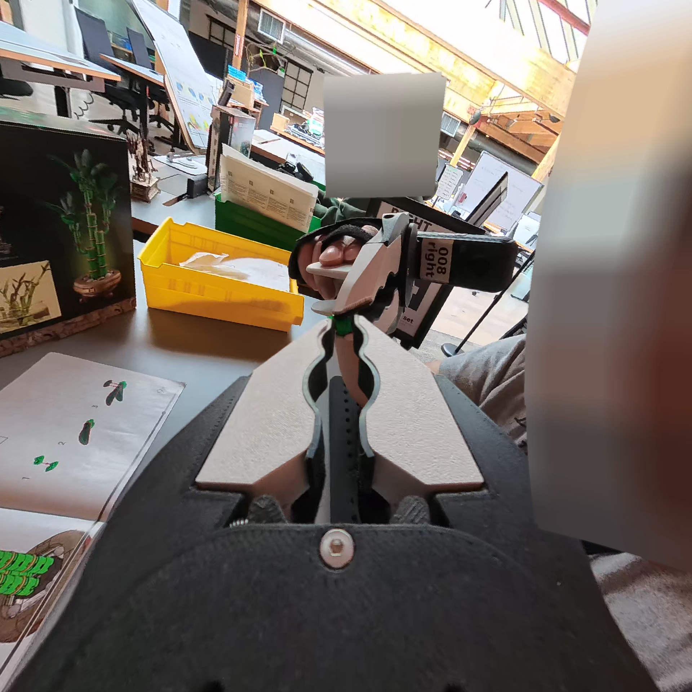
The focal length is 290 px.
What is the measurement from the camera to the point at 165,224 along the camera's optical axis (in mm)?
596

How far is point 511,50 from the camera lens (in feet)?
14.555

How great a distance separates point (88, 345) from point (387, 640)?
21.55 inches

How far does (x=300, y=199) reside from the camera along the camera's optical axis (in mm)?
770

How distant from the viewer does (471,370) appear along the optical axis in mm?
423

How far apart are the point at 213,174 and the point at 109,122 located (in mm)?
4115

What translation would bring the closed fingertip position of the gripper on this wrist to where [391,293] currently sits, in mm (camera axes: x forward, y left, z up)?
(66, -35, 25)

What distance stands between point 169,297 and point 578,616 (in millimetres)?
612

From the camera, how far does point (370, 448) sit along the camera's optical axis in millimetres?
72

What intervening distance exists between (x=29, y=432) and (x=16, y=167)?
277mm

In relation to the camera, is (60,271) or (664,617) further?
(60,271)

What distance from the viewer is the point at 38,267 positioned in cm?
35.6

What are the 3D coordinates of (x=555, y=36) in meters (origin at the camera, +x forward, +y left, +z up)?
(4.768, -3.448, 5.087)

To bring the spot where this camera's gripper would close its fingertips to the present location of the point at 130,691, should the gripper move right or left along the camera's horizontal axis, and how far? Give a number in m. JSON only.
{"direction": "left", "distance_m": 0.027}

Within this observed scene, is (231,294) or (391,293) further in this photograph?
(231,294)

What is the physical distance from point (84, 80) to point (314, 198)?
2718 mm

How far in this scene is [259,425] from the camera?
0.078 meters

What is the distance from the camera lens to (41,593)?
234 mm

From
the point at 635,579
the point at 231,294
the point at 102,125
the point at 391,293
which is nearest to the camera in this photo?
the point at 391,293

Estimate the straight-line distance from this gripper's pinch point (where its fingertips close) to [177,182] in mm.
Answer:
1203

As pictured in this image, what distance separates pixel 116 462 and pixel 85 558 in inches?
3.60

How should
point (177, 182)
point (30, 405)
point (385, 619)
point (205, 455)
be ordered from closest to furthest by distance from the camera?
1. point (385, 619)
2. point (205, 455)
3. point (30, 405)
4. point (177, 182)

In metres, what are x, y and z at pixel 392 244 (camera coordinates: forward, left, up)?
(0.197, -0.032, 0.069)

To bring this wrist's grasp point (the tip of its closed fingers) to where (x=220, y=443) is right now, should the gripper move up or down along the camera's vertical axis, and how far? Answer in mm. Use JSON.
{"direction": "down", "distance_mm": 39}

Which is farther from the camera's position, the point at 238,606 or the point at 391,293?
the point at 391,293

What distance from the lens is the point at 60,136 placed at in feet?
1.035

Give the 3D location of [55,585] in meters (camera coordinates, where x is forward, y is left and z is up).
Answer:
(0.240, 0.240, -0.198)
